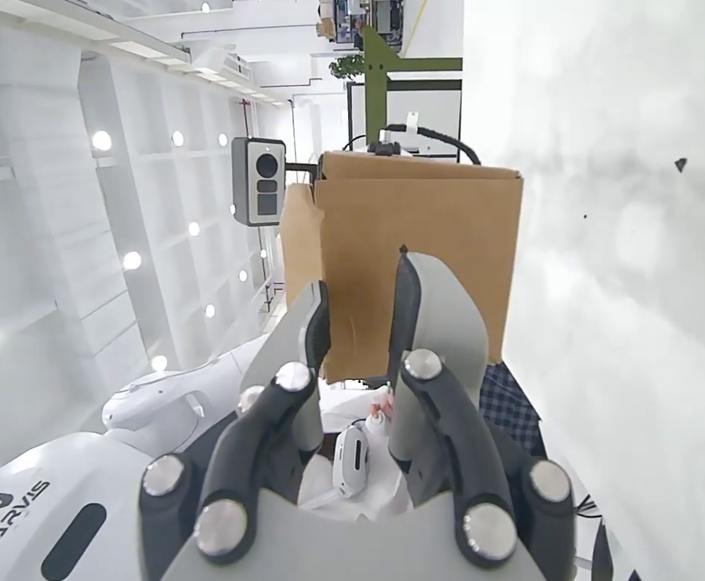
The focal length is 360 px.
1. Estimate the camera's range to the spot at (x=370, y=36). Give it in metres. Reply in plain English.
The spot at (x=370, y=36) appears at a camera distance of 0.729 metres.
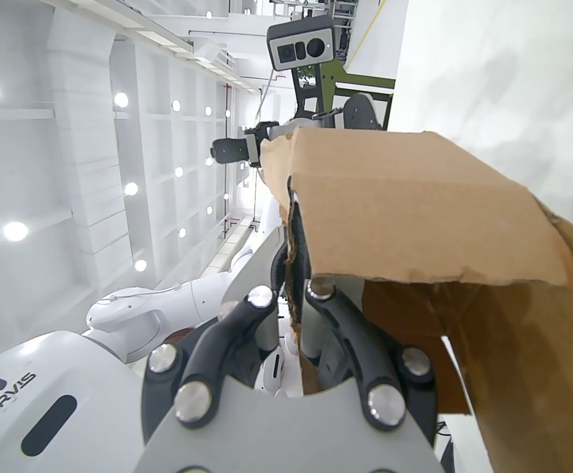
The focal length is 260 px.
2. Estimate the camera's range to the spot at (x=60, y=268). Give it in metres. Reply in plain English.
The spot at (x=60, y=268) appears at a camera distance of 3.955 metres.
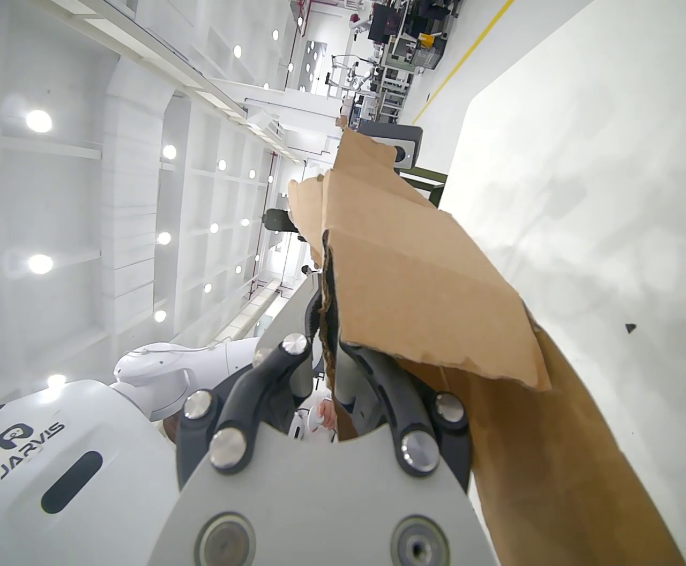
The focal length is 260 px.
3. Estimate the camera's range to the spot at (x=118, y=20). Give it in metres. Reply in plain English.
The spot at (x=118, y=20) appears at a camera distance of 2.339 metres.
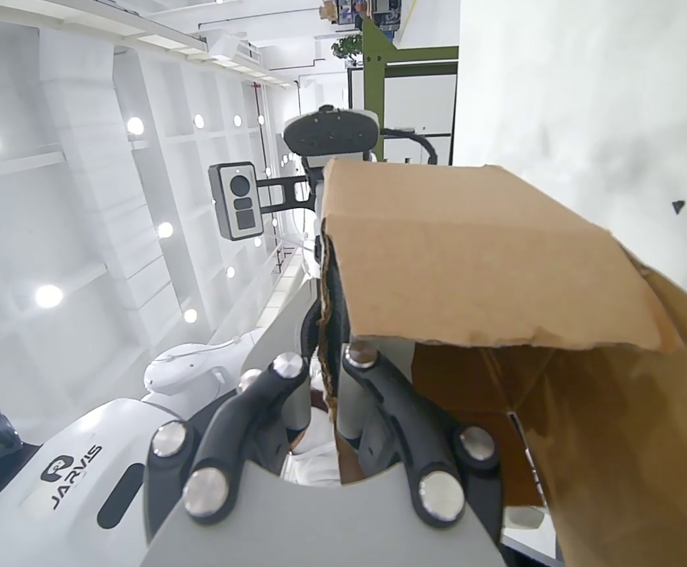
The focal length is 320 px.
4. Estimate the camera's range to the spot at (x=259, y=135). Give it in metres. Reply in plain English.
The spot at (x=259, y=135) appears at a camera distance of 6.480 metres.
